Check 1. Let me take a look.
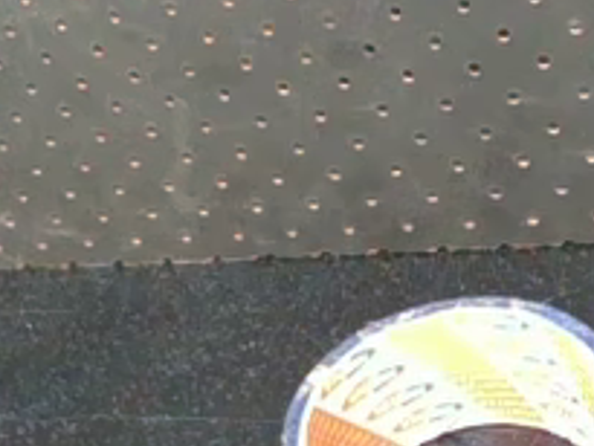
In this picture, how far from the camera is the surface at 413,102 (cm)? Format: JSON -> {"answer_cm": 36.2}
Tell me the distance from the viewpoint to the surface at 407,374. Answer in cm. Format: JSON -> {"answer_cm": 28.4}
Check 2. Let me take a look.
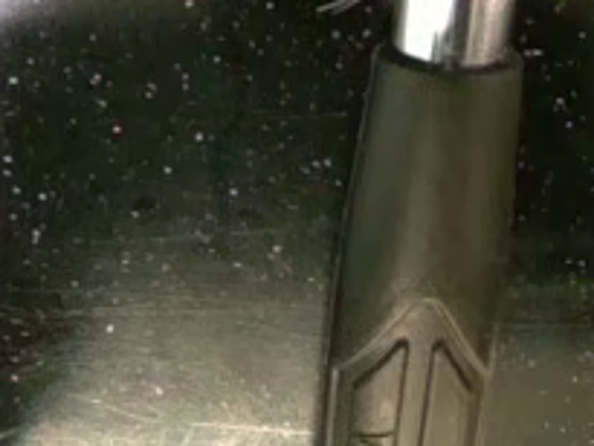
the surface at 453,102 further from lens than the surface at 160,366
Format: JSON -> {"answer": false}
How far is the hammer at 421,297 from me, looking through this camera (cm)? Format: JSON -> {"answer_cm": 8.4}
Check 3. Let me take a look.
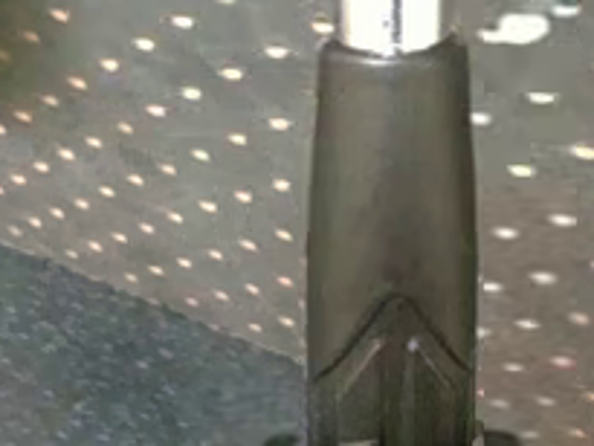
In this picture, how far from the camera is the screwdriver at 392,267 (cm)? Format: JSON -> {"answer_cm": 7.8}
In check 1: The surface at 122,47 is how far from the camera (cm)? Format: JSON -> {"answer_cm": 39.4}
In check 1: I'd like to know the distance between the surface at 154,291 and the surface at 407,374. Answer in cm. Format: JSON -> {"answer_cm": 17.4}
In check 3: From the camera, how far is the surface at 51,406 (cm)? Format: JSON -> {"answer_cm": 35.6}
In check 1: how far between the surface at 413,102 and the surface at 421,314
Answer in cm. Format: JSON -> {"answer_cm": 11.3}
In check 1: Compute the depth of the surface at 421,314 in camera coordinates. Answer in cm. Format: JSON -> {"answer_cm": 27.6}
